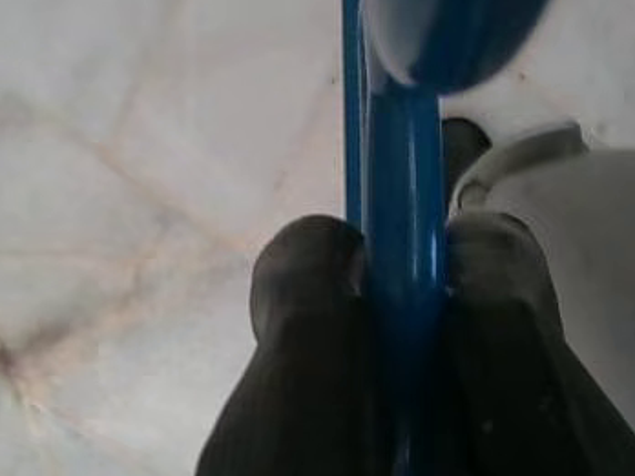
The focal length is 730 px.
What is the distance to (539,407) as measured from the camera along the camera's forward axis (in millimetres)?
63

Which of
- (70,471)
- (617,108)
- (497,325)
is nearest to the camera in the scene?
(497,325)

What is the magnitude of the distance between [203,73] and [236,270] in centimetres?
16.7

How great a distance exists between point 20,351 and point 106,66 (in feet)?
0.903

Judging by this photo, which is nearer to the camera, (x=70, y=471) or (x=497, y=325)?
(x=497, y=325)

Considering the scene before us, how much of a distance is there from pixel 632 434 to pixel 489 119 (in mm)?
537

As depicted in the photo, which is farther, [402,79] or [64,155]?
[64,155]

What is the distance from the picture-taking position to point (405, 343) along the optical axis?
0.255ft

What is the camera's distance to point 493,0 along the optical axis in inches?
2.78

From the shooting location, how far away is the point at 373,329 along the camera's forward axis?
0.254 feet

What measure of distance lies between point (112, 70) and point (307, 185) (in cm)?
18.6

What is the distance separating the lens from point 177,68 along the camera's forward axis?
0.596 m

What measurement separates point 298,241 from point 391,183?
17mm

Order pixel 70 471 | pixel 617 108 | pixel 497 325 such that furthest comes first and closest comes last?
pixel 70 471, pixel 617 108, pixel 497 325

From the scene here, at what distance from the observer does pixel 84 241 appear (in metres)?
0.643

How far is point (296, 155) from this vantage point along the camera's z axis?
0.600 metres

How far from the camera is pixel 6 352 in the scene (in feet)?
2.245

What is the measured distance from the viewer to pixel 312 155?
59.9 centimetres

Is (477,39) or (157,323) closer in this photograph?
(477,39)

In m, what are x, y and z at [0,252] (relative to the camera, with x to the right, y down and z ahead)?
(-0.283, 0.013, 0.660)

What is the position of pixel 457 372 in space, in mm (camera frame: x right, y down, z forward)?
(13, 13, 70)

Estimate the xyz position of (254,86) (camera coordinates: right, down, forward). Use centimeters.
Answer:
(-5.0, -12.2, 59.1)

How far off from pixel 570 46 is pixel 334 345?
0.549 m
